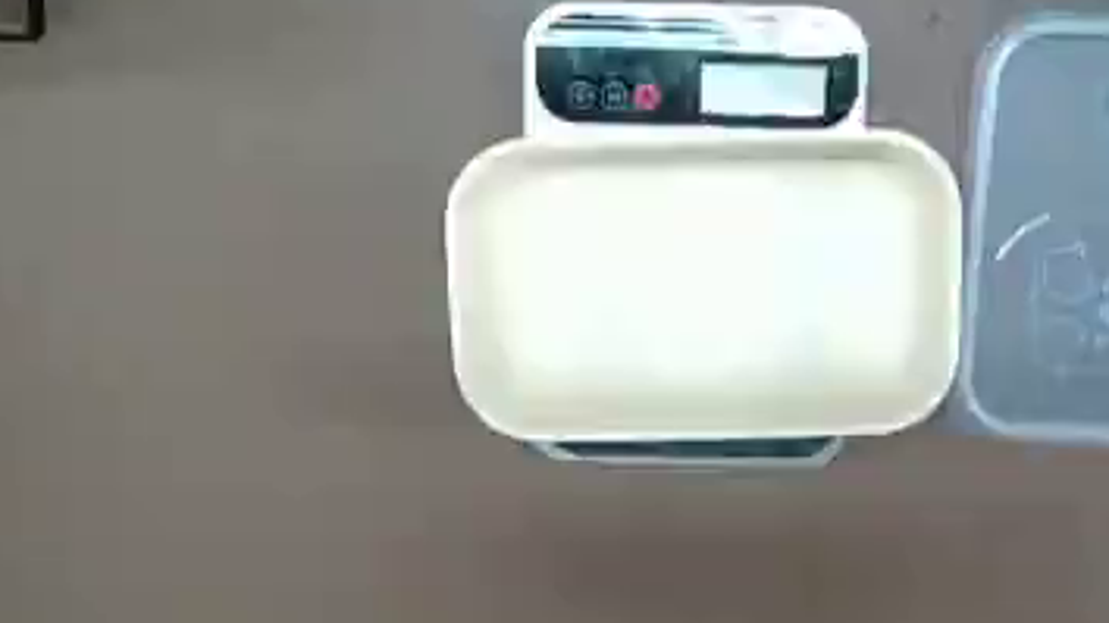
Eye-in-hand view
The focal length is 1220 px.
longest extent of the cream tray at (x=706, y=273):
199 mm.
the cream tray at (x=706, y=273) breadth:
129 mm.
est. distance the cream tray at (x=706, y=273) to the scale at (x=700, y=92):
80 mm.
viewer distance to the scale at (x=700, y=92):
527 mm.
